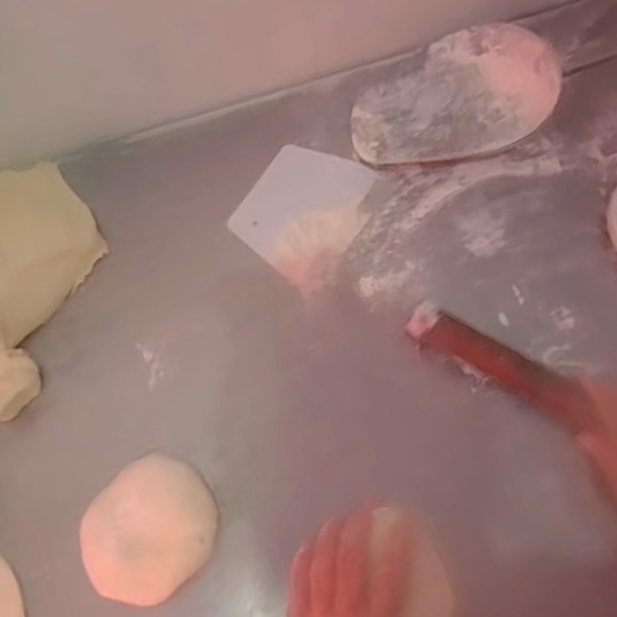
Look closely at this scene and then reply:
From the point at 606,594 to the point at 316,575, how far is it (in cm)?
22.9

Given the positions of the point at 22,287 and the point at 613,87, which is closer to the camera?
the point at 22,287

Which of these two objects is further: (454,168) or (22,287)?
(454,168)

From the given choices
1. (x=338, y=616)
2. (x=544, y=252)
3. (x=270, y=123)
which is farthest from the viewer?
(x=270, y=123)

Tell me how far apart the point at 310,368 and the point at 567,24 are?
0.510 m

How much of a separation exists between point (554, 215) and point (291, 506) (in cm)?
38.5

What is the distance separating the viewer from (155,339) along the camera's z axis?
51.7 centimetres

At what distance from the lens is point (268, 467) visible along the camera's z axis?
0.470 m

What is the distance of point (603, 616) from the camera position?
43.4cm

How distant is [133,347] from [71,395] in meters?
0.068

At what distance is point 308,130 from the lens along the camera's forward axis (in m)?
0.619

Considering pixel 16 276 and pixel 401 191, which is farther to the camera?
pixel 401 191

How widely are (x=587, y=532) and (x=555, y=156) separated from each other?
0.372m

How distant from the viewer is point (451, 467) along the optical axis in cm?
48.8

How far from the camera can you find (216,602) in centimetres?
43.5

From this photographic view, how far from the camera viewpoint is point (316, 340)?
20.03 inches

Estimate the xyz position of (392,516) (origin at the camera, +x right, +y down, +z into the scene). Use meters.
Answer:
(0.064, 0.159, 0.429)

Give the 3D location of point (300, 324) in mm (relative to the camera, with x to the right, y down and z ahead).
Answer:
(-8, 15, 513)

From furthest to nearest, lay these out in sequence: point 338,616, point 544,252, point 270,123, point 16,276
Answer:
point 270,123
point 544,252
point 16,276
point 338,616

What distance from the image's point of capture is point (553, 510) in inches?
18.15

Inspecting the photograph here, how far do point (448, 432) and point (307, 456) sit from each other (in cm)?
12.7

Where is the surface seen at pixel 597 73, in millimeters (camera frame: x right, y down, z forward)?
(314, -255, 611)

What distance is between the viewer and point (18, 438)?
1.595 feet
